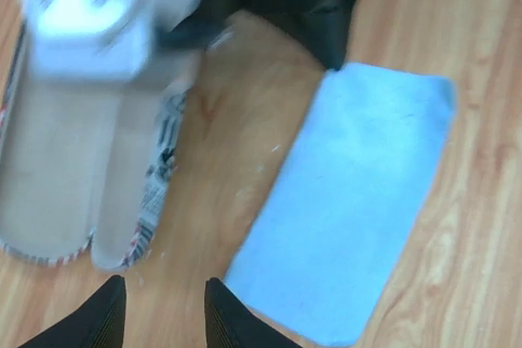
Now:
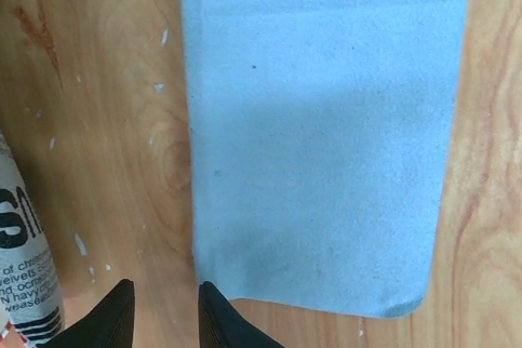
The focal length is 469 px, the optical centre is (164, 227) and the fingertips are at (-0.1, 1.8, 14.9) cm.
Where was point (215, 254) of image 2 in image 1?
[241, 273]
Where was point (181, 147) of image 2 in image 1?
[254, 203]
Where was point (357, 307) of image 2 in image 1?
[314, 336]
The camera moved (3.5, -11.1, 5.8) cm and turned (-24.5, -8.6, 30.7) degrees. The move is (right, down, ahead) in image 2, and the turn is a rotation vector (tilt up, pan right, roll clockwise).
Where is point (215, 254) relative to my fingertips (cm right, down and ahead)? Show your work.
In image 1: (241, 273)
Lens distortion: small
Corrected for the turn = (241, 273) rotated by (24.5, 8.6, -30.7) degrees = (279, 1)
Parallax in y = 1 − 254 = -253 px
Pixels from centre = 1 − 227 = -226 px
Depth = (focal length × move down − pixels from centre × move ahead) ÷ parallax = (469 × (-11.1) − (-226) × 5.8) ÷ (-253) = (-5205.9 − (-1310.8)) ÷ (-253) = -3895.1 ÷ (-253) = 15.4 cm
Right of the camera = (x − centre x) × depth ÷ focal length = (215 − 164) × 15.4 ÷ 469 = 1.7 cm
Down from the camera = (y − centre y) × depth ÷ focal length = (254 − 227) × 15.4 ÷ 469 = 0.9 cm
From the fingertips = (right, down, depth) − fingertips = (1.7, 0.9, 15.4) − (-0.1, 1.8, 14.9) = (1.8, -0.9, 0.5) cm
Between the fingers? maybe
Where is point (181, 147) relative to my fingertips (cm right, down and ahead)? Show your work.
In image 1: (254, 203)
Lens distortion: small
Corrected for the turn = (254, 203) rotated by (24.5, 8.6, -30.7) degrees = (256, -87)
Parallax in y = -87 − 147 = -234 px
Pixels from centre = -87 − 227 = -314 px
Depth = (focal length × move down − pixels from centre × move ahead) ÷ parallax = (469 × (-11.1) − (-314) × 5.8) ÷ (-234) = (-5205.9 − (-1821.2)) ÷ (-234) = -3384.7 ÷ (-234) = 14.5 cm
Right of the camera = (x − centre x) × depth ÷ focal length = (181 − 164) × 14.5 ÷ 469 = 0.5 cm
Down from the camera = (y − centre y) × depth ÷ focal length = (147 − 227) × 14.5 ÷ 469 = -2.5 cm
From the fingertips = (right, down, depth) − fingertips = (0.5, -2.5, 14.5) − (-0.1, 1.8, 14.9) = (0.6, -4.3, -0.4) cm
Between the fingers? no
